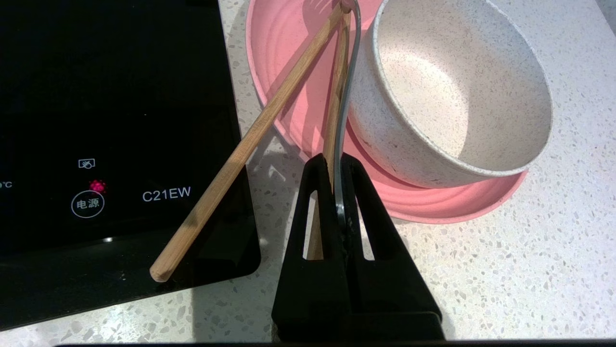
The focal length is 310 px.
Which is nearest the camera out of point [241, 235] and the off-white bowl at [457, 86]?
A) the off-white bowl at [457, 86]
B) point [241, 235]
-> B
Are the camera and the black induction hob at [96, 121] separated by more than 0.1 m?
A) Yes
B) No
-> A
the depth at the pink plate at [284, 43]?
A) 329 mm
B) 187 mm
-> B
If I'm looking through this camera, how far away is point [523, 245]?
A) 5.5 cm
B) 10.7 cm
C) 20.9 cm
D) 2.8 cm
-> C
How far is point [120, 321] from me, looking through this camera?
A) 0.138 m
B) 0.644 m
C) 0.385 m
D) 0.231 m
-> A
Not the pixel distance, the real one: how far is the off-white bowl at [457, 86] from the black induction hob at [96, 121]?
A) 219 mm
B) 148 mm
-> A
